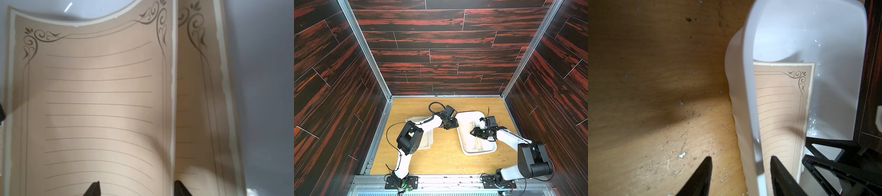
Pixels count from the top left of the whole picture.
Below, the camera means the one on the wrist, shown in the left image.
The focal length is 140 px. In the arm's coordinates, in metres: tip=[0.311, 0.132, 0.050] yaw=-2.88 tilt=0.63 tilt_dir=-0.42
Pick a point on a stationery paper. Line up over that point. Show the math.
Stationery paper: pixel (99, 107)
Spot straight below the gripper: (153, 167)
Error right in the picture: about -0.057 m
Error up in the picture: about 0.048 m
Picture right, in the arm's axes = (cos(yaw), sin(yaw)) = (cos(-2.88), sin(-2.88)) = (-0.966, -0.259)
Picture up, in the arm's axes = (-sin(yaw), cos(yaw)) = (0.259, -0.966)
Move = error right * picture right + error up * picture up = -0.057 * (-0.966, -0.259) + 0.048 * (0.259, -0.966) = (0.067, -0.032) m
Target = tip + move = (0.311, 0.132) + (0.067, -0.032) = (0.378, 0.100) m
Length of the move = sqrt(0.067^2 + (-0.032)^2) = 0.074 m
Lined up to begin with (within 0.02 m)? 0.074 >= 0.02, so no
